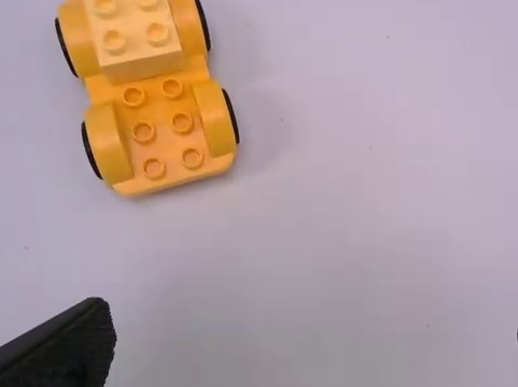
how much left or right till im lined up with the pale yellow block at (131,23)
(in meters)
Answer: Left 0.07 meters.
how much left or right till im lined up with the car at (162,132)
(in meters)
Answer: Left 0.06 meters.
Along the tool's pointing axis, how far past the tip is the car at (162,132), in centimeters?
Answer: ~9 centimeters.
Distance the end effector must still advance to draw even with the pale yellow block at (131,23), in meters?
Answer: ~0.10 meters.
